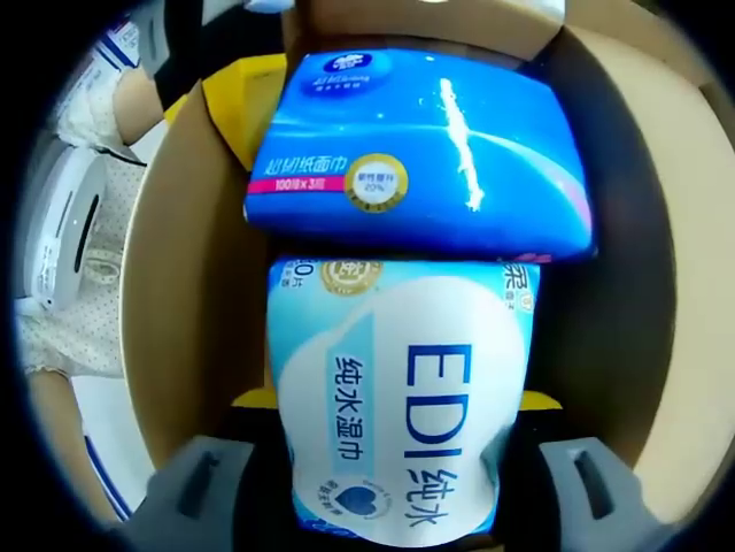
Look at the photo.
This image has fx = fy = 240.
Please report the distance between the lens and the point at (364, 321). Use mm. ~67 mm
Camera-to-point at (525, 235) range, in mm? ~73 mm
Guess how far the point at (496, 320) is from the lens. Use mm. ~68 mm
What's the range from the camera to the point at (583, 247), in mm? ~71 mm
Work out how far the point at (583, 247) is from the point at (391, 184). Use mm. ~78 mm
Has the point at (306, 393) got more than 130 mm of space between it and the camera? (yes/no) no
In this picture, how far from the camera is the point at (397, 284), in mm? ~71 mm
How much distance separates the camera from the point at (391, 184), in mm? ~70 mm
